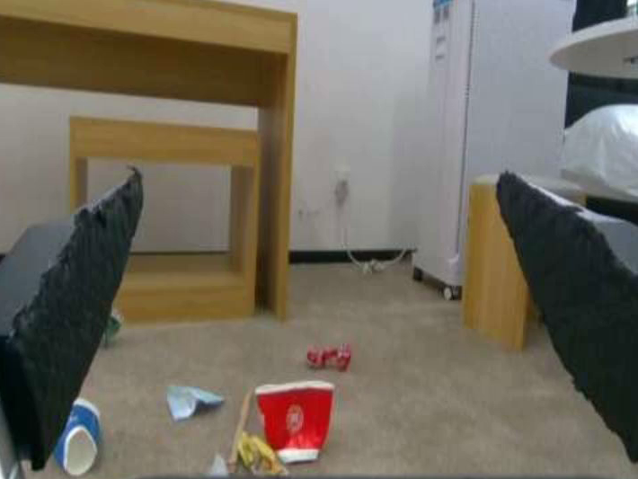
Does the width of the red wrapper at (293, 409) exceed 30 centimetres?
no

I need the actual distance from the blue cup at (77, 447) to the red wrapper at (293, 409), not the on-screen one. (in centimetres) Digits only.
39.5

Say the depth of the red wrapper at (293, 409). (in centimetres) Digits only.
84.9

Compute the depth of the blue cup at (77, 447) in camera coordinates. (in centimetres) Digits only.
75.8

